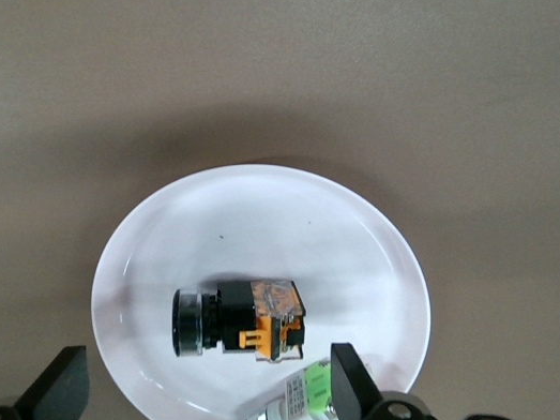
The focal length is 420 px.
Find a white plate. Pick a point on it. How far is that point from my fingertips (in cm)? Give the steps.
Where the fingertips would meet: at (208, 351), depth ≈ 16.4 cm
White plate: at (237, 221), depth ≈ 22.8 cm
Forward = object depth - fingertip depth = 22.8 - 16.4 = 6.4 cm
Right of the fingertips ≈ 1.2 cm
Down from the fingertips ≈ -4.9 cm
Straight-line distance = √(forward² + right² + down²) = √(6.4² + 1.2² + (-4.9)²) = 8.1 cm
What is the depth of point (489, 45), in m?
0.193
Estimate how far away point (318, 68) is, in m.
0.203
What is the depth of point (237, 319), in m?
0.208
